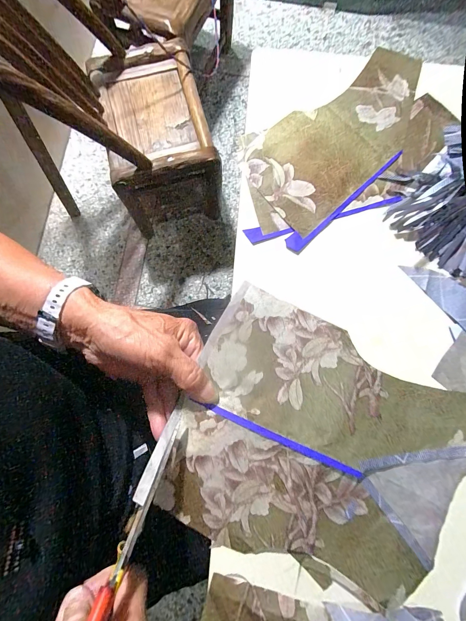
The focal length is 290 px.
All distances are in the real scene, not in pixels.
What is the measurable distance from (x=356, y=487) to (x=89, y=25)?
38.35 inches

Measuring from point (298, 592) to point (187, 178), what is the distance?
74.3 centimetres

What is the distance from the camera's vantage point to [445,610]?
0.241 metres

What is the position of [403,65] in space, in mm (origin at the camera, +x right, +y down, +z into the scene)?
(180, -260, 297)

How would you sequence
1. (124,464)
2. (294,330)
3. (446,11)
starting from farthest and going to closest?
(446,11), (124,464), (294,330)

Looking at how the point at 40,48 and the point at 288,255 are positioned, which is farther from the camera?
the point at 40,48

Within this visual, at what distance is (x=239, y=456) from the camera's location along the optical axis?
0.246 meters

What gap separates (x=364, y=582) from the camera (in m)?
0.239

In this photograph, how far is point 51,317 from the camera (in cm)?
23.3

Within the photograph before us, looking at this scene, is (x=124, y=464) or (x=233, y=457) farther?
(x=124, y=464)

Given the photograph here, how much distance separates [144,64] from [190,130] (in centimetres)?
21.3

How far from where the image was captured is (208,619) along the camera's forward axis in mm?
230

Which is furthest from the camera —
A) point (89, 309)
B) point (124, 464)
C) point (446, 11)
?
point (446, 11)

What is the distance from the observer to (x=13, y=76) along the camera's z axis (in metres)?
0.394

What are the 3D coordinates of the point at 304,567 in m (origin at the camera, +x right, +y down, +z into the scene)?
(0.057, 0.205, 0.240)

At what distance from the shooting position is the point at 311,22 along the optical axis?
1022mm

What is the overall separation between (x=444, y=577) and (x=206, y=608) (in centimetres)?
19.2

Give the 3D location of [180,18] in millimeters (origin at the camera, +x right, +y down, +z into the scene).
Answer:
(-135, -747, 700)

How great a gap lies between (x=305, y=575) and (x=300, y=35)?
1.502 m

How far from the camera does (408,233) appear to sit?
27.6cm

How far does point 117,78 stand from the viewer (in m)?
0.690

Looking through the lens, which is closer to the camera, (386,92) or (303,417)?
(303,417)

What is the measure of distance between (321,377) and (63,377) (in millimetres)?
235
